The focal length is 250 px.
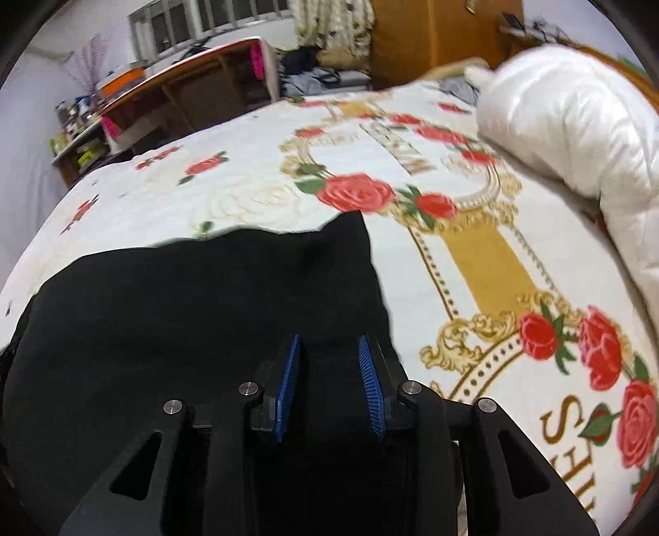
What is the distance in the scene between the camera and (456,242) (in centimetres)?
23.3

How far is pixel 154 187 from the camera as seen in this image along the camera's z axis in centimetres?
42.5

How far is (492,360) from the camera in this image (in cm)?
15.7

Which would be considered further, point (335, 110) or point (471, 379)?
point (335, 110)

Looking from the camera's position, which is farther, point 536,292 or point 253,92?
point 253,92

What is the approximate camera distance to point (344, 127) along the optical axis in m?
0.478

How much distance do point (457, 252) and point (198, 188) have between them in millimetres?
398

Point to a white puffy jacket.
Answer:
[577, 136]

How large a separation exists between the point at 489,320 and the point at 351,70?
4.518 ft

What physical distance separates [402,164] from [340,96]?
1.892ft

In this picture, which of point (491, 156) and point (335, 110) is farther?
point (335, 110)

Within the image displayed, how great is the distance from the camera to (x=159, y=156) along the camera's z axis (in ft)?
1.962

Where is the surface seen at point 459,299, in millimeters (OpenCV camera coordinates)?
(111, 19, 194)

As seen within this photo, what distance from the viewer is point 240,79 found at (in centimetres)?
93.2

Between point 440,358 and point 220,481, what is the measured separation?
0.164 metres

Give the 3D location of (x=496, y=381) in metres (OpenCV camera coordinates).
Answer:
(0.124, 0.076, 0.146)

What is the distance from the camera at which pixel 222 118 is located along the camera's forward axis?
117.3cm

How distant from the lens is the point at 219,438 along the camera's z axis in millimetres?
54
